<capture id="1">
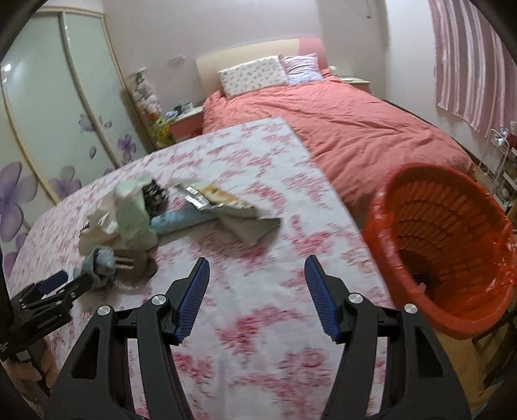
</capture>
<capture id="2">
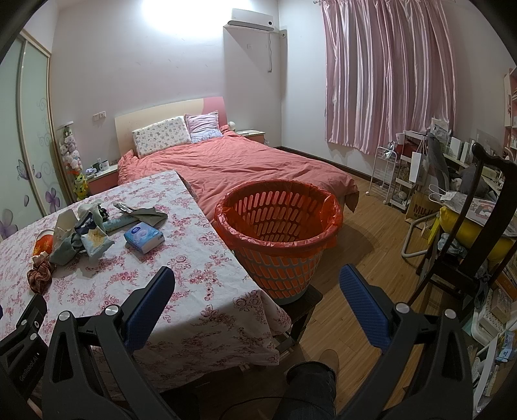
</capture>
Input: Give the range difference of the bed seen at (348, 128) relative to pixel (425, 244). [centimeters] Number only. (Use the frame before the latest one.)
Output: 59.3
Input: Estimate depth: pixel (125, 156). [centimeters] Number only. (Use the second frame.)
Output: 180.4
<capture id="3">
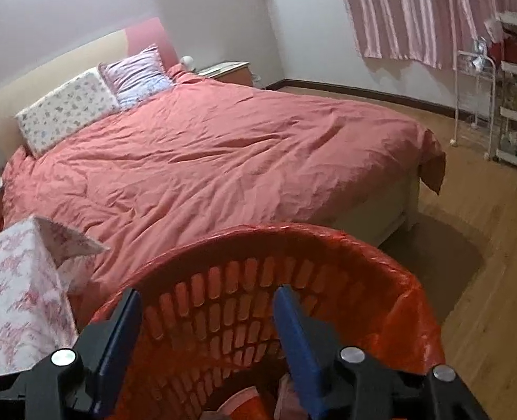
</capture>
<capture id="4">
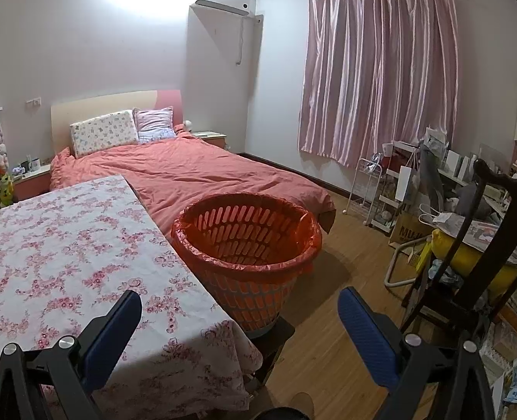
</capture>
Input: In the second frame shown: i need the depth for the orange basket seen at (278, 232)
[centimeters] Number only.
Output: 62.1
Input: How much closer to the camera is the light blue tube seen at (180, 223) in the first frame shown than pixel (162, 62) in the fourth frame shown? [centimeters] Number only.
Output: 193.5
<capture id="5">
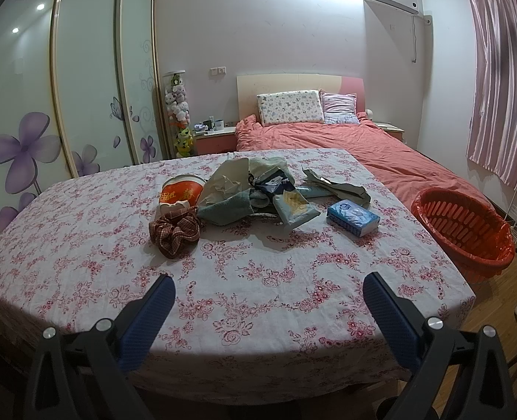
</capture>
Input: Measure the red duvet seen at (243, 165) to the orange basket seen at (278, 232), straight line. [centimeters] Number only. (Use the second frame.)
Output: 98.4
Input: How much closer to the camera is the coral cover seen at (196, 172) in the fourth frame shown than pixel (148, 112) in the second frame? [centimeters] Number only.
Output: 45.8
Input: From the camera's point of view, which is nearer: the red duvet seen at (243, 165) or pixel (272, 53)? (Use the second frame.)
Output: red duvet seen at (243, 165)
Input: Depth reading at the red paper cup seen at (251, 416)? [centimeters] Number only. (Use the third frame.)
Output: 33.7
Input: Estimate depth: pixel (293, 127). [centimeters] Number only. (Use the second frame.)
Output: 313.6
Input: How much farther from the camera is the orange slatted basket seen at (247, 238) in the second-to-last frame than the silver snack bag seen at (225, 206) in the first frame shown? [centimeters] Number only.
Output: 39.5
